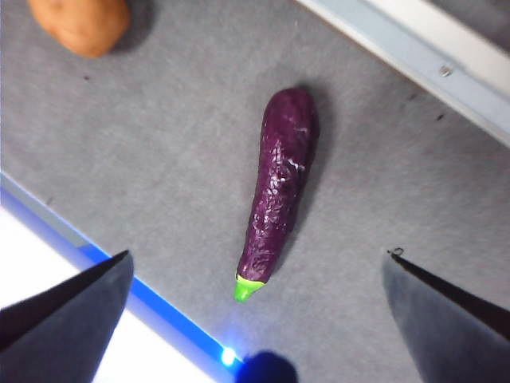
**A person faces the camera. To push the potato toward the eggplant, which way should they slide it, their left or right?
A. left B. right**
A

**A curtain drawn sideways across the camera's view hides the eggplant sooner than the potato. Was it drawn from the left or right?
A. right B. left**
A

